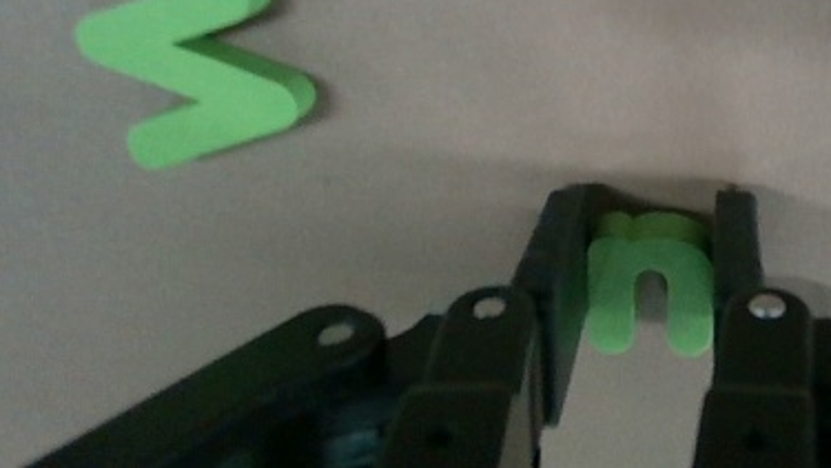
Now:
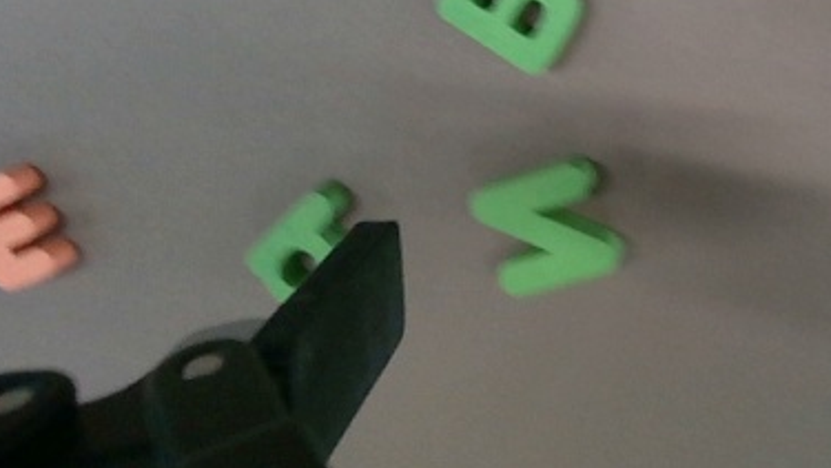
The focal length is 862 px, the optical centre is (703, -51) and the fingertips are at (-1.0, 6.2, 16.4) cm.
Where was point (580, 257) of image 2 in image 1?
[248, 109]
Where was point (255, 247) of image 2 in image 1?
out of view
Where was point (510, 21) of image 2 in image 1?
out of view
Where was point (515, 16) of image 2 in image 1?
out of view
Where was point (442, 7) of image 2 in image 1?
out of view
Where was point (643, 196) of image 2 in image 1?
[344, 22]
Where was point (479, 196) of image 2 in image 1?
[88, 19]
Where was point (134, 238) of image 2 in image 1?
out of view
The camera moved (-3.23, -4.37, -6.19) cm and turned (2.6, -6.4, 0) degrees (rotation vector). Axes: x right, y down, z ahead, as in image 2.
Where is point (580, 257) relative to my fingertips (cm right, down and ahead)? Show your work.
In image 1: (248, 109)
Lens distortion: small
With the camera's turn undone = (248, 109) rotated by (-2.6, 6.4, 0) degrees = (361, 141)
Shift in x = 361 - 580 = -219 px
Pixels from centre = 361 - 703 = -342 px
Depth = (focal length * move right - pixels from centre * move ahead) / shift = (862 * (-3.23) - (-342) * (-6.19)) / (-219) = (-2784.26 - 2116.98) / (-219) = -4901.24 / (-219) = 22.4 cm
Right of the camera = (x - centre x) * depth / focal length = (580 - 703) * 22.4 / 862 = -3.2 cm
Down from the camera = (y - centre y) * depth / focal length = (257 - (-51)) * 22.4 / 862 = 8.0 cm
From the fingertips = (right, down, depth) - fingertips = (-3.2, 8.0, 22.4) - (-1.0, 6.2, 16.4) = (-2.2, 1.8, 6.0) cm
If I closed now, would that point be between the fingertips? no
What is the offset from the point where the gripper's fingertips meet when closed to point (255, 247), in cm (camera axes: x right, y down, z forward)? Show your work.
In image 1: out of view, so can't triangulate
Estimated depth: about 22.8 cm
Right of the camera: about -12.0 cm
Down from the camera: about 8.0 cm
From the fingertips = (right, down, depth) - fingertips = (-12.0, 8.0, 22.8) - (-1.0, 6.2, 16.4) = (-11.0, 1.8, 6.4) cm
If I closed now, would that point be between the fingertips? no
